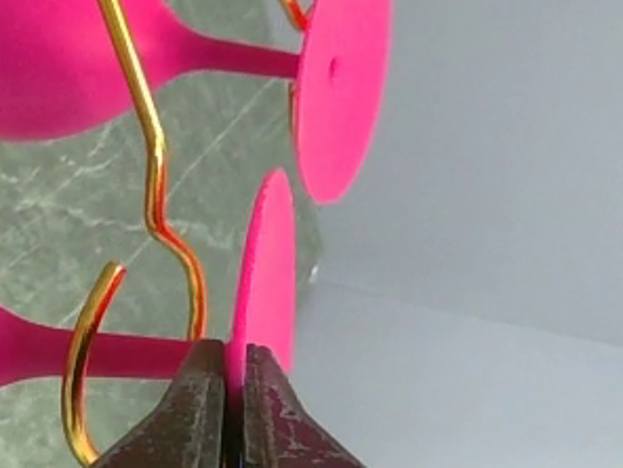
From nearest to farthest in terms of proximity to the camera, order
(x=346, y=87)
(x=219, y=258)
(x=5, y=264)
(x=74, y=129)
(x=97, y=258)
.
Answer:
1. (x=346, y=87)
2. (x=74, y=129)
3. (x=5, y=264)
4. (x=97, y=258)
5. (x=219, y=258)

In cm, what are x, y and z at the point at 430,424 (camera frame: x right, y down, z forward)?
(14.9, 24.1, 104.7)

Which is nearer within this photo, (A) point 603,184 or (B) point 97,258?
(B) point 97,258

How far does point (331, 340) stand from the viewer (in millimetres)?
1152

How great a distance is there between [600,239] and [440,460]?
323mm

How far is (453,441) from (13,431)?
0.597m

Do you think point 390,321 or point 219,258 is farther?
point 390,321

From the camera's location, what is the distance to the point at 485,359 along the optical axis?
3.608 ft

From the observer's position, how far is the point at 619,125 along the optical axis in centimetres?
83.4

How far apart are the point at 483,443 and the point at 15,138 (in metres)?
0.863

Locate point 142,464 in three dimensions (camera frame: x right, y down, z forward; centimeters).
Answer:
(-1.9, 2.6, 8.9)

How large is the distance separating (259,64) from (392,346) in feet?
3.014

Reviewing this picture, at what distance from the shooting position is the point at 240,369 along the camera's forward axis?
5.36 inches

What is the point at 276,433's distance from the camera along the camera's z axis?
0.104m

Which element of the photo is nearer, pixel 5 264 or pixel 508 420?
pixel 5 264

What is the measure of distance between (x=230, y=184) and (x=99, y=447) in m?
0.308

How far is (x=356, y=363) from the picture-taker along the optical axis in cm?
112.0

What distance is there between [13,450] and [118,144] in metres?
0.254

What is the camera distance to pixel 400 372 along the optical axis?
110.4 centimetres

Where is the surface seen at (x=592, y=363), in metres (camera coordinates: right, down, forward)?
(0.356, 0.166, 1.073)

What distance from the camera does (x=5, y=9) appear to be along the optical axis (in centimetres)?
23.6

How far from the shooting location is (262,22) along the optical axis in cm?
88.4

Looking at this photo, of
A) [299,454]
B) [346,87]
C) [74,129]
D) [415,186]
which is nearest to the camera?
[299,454]
